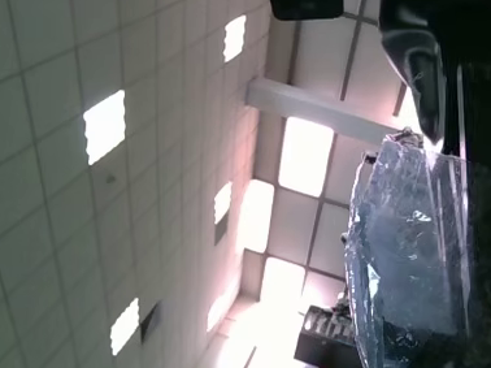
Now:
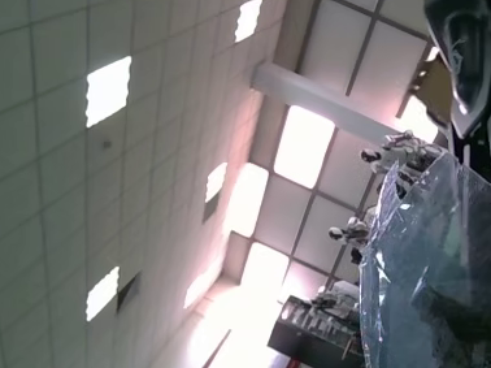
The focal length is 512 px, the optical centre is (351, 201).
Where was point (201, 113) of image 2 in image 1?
[200, 136]
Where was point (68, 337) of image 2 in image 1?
out of view
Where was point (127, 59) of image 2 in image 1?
[120, 92]
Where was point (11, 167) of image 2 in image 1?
[19, 213]
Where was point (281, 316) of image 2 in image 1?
[304, 327]
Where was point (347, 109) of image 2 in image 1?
[344, 114]
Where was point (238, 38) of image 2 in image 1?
[227, 58]
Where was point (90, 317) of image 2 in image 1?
[116, 352]
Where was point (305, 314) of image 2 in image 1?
[328, 322]
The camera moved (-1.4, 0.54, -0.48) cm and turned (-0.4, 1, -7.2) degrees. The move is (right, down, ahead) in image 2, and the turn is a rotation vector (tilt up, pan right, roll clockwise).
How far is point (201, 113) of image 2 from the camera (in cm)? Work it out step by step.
In image 1: (200, 136)
Lens distortion: small
Without the rotation = (200, 136) rotated by (0.4, -1, 7.2) degrees = (200, 113)
Shift in x = 200 - 201 = -1 px, too small to triangulate
Estimated depth ~ 675.1 cm
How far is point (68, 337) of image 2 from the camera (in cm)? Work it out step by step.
In image 1: out of view, so can't triangulate
Estimated depth ~ 574.6 cm
